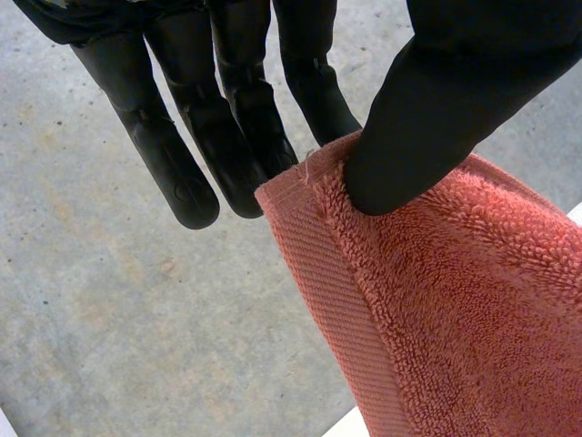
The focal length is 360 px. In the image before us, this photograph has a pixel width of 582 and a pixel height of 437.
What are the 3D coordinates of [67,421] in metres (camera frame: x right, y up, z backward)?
(-0.360, -0.322, -0.568)

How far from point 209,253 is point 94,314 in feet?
0.716

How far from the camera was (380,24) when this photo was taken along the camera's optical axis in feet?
2.789

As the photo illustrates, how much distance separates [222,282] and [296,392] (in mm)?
241

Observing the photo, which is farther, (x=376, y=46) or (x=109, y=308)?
(x=376, y=46)

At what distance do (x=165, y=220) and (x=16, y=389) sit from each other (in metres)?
0.351

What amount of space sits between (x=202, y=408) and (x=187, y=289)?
0.205 m

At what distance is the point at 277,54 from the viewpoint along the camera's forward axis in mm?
777

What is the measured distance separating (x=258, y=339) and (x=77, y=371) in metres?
0.303

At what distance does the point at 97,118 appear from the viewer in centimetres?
67.1

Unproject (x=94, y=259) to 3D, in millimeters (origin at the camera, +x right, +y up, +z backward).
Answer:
(-347, -67, -623)

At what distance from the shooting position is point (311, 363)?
2.175 ft

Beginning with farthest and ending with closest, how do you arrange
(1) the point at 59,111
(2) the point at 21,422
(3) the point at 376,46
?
(3) the point at 376,46
(1) the point at 59,111
(2) the point at 21,422

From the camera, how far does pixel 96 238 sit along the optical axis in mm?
631

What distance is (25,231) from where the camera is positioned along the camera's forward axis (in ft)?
2.001

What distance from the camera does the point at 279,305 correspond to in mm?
672

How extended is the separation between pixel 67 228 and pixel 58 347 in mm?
199

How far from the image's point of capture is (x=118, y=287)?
622 mm

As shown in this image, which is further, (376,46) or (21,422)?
(376,46)

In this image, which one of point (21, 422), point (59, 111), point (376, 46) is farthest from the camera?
point (376, 46)

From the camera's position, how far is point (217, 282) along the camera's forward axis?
0.657m

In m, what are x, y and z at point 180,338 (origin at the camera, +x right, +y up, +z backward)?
(-0.196, -0.205, -0.626)
